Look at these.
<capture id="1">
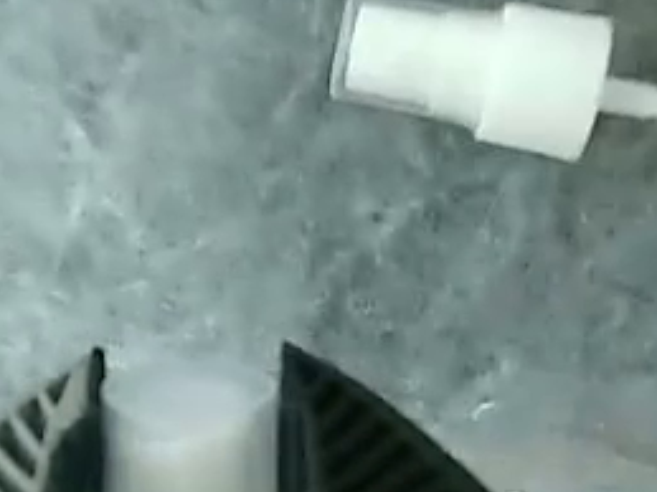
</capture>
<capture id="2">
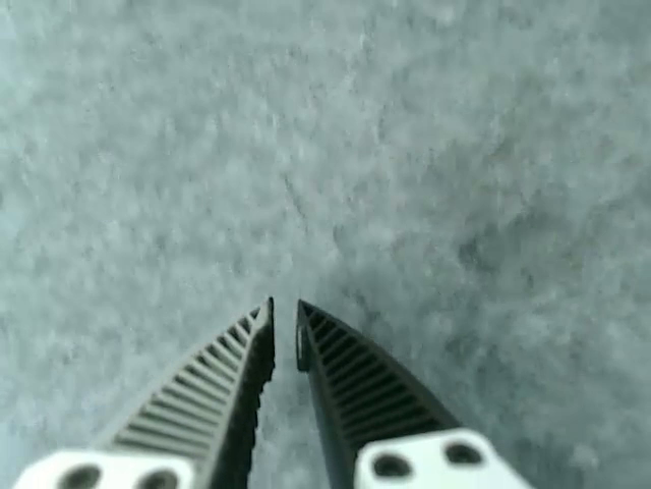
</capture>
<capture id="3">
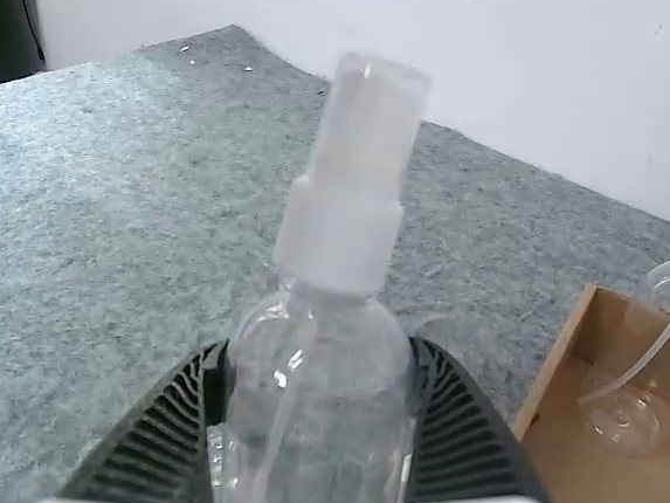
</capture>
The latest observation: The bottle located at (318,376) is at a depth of 11.0 cm.
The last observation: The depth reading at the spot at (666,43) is 39.0 cm.
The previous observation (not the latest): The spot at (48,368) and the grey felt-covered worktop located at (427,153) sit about 15.0 cm from each other.
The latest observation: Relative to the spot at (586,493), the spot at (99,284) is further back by 4.3 cm.
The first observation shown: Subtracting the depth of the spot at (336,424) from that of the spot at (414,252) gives 6.7 cm.
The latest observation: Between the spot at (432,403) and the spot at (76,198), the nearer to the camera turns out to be the spot at (432,403).
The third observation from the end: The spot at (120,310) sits 18.9 cm from the camera.
